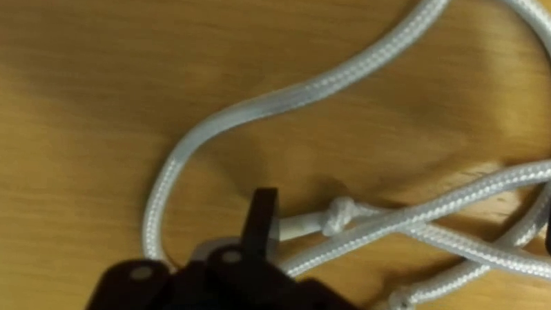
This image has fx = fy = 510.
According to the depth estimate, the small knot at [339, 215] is 167 millimeters from the camera.
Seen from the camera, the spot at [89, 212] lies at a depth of 186 millimeters.
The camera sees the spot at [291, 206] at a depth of 175 millimeters.
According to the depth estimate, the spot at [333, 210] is 168 millimeters from the camera.
